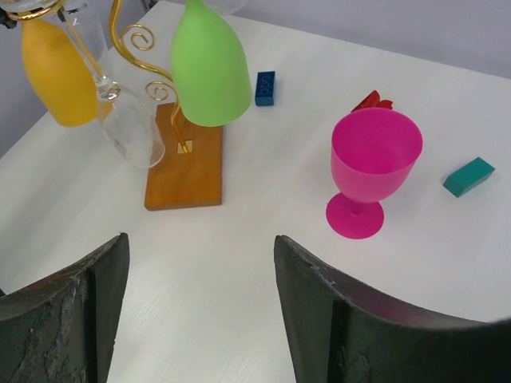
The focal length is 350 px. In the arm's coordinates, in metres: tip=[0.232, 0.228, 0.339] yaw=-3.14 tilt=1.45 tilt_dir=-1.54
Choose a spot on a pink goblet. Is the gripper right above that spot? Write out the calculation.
Pink goblet: at (378, 143)
Where the gripper would land: (262, 353)
Gap right in the image ≈ 0.152 m
Gap up in the image ≈ 0.188 m
Image right, in the arm's axes = (cos(yaw), sin(yaw)) = (cos(-3.14), sin(-3.14)) = (-1.000, -0.002)
Image up, in the arm's axes = (-sin(yaw), cos(yaw)) = (0.002, -1.000)
Move = gap right * image right + gap up * image up = 0.152 * (-1.000, -0.002) + 0.188 * (0.002, -1.000) = (-0.152, -0.188) m
Goal = tip + move = (0.232, 0.228) + (-0.152, -0.188) = (0.080, 0.040) m
Distance to move = sqrt((-0.152)^2 + (-0.188)^2) = 0.242 m
Lined up (within 0.02 m)? 0.242 >= 0.02, so no
